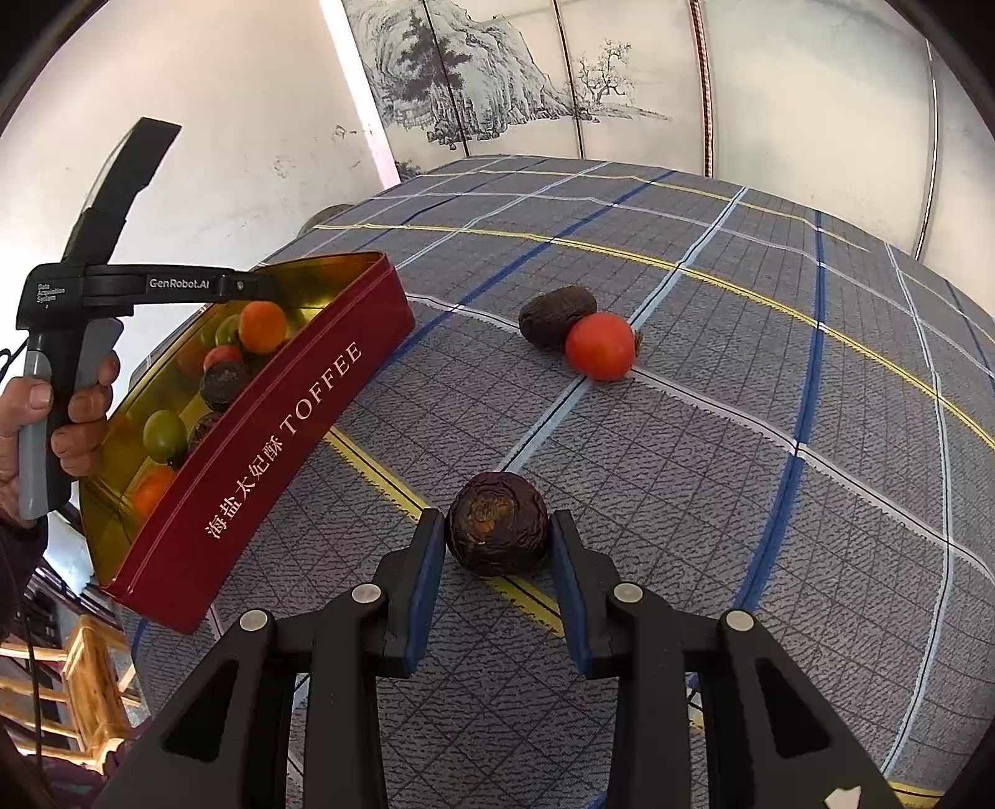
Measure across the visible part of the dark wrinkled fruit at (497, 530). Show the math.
True size ≈ 3.2 cm
Edge pixels: (497, 472), (497, 575)
Apparent size = 575 − 472 = 103 px
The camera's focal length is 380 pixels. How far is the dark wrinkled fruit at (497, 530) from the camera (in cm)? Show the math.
Distance = focal length × true size / apparent size = 380 × 3.2 / 103 = 11.8 cm
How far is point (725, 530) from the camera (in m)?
0.11
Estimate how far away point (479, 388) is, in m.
0.18
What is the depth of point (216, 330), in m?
0.25
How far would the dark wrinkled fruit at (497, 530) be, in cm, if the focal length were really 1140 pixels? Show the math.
Distance = focal length × true size / apparent size = 1140 × 3.2 / 103 = 35.4 cm
